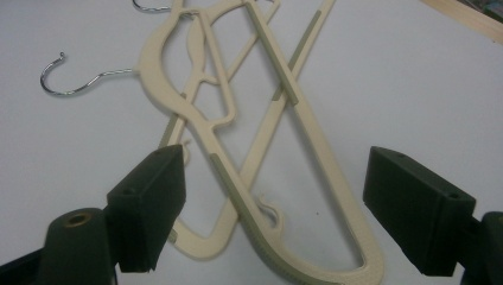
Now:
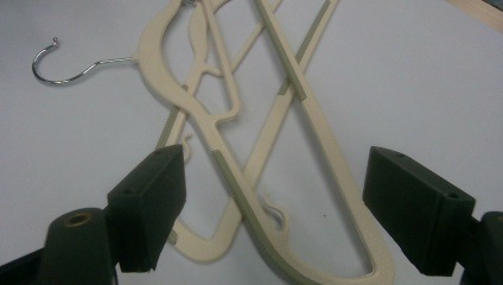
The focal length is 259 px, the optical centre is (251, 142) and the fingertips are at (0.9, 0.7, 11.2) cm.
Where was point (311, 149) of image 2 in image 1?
[304, 150]
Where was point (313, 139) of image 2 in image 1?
[306, 141]
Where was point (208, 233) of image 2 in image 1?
[206, 231]
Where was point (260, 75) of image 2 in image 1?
[254, 82]
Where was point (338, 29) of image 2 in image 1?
[329, 37]
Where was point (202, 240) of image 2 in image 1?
[200, 238]
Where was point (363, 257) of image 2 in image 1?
[354, 251]
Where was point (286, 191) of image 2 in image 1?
[280, 191]
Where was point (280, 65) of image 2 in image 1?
[274, 73]
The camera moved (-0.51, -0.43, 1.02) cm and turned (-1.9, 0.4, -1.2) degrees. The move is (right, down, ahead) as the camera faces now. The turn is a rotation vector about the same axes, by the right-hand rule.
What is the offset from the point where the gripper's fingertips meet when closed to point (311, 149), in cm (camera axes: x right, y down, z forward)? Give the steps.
Match in image 1: (304, 150)
Lens distortion: small
With the camera's turn undone = (304, 150) rotated by (1.9, -0.4, 1.2) degrees = (302, 142)
Parallax in x = 302 - 311 = -9 px, too small to triangulate
Depth ≈ 19.5 cm
Right of the camera = (x - centre x) * depth / focal length = (311 - 251) * 19.5 / 259 = 4.5 cm
Down from the camera = (y - centre y) * depth / focal length = (149 - 142) * 19.5 / 259 = 0.5 cm
From the fingertips = (right, down, depth) - fingertips = (4.5, 0.5, 19.5) - (0.9, 0.7, 11.2) = (3.6, -0.2, 8.3) cm
Between the fingers? no
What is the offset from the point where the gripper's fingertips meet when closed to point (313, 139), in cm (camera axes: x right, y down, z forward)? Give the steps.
Match in image 1: (306, 141)
Lens distortion: small
With the camera's turn undone = (306, 141) rotated by (1.9, -0.4, 1.2) degrees = (304, 134)
Parallax in x = 304 - 313 = -9 px, too small to triangulate
Depth ≈ 20.0 cm
Right of the camera = (x - centre x) * depth / focal length = (313 - 251) * 20.0 / 259 = 4.8 cm
Down from the camera = (y - centre y) * depth / focal length = (139 - 142) * 20.0 / 259 = -0.2 cm
From the fingertips = (right, down, depth) - fingertips = (4.8, -0.2, 20.0) - (0.9, 0.7, 11.2) = (3.9, -0.9, 8.8) cm
Between the fingers? no
